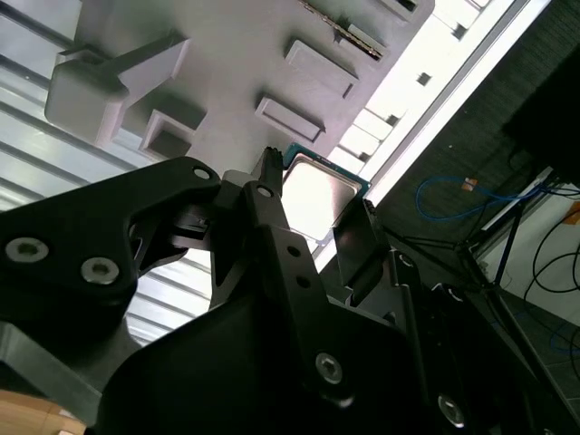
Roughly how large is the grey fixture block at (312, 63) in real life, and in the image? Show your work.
Physical span ~ 5.5 cm
Edge pixels: (290, 49), (351, 88)
Span in pixels = sqrt((351 - 290)**2 + (88 - 49)**2) = 72 px
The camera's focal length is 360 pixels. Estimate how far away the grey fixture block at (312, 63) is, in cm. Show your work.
Distance from the camera = focal length * physical span / span in pixels = 360 * 5.5 / 72 = 27.5 cm
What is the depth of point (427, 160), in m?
1.240
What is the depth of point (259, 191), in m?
0.110
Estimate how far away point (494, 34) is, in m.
0.267
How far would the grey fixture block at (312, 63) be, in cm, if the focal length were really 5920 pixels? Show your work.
Distance from the camera = focal length * physical span / span in pixels = 5920 * 5.5 / 72 = 452.2 cm
